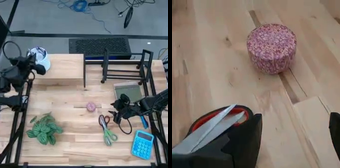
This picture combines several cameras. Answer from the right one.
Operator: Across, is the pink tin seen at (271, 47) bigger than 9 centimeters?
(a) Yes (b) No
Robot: b
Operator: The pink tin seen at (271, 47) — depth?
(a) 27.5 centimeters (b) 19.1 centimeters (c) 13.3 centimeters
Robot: b
